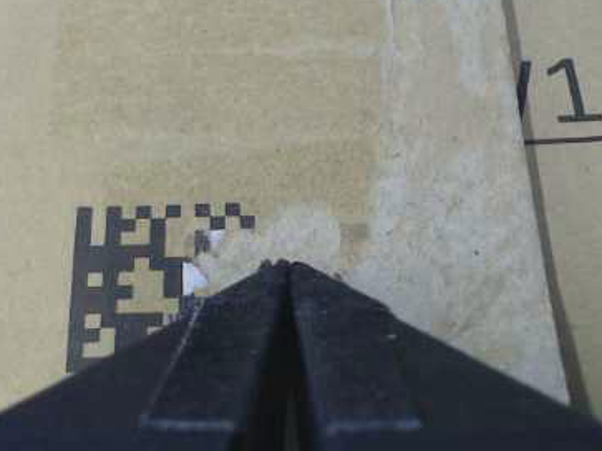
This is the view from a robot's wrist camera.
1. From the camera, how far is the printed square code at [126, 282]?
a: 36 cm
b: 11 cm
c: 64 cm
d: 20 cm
d
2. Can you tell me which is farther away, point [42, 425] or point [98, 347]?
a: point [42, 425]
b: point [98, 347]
b
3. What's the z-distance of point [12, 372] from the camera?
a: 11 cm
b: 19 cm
b
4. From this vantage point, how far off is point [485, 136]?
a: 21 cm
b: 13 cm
a
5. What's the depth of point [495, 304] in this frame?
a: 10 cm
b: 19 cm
b
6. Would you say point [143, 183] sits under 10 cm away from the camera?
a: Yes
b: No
b
